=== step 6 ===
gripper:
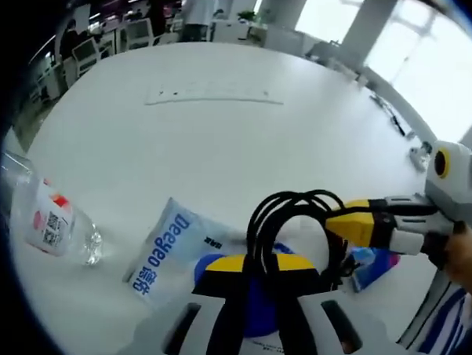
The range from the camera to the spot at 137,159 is 20.1 cm.
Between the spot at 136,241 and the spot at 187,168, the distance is 10.9 cm.
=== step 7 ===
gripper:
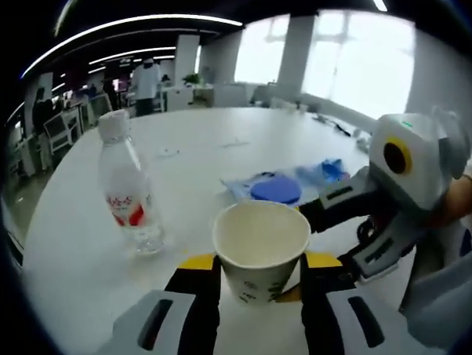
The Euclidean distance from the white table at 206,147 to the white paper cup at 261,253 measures 41.1 cm.
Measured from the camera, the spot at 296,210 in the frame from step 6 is 14.3 cm away.
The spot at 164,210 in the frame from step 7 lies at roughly 26.4 cm from the camera.
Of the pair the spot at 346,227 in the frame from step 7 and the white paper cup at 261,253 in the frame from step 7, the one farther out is the spot at 346,227 in the frame from step 7.
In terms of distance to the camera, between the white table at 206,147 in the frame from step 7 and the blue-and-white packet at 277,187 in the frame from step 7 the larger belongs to the white table.
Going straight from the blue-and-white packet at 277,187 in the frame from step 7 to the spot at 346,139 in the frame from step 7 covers 80.6 cm.
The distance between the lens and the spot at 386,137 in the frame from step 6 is 41.7 cm.
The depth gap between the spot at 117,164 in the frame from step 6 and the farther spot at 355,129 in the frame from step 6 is 16.7 cm.
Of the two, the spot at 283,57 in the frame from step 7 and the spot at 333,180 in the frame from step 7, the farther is the spot at 283,57 in the frame from step 7.
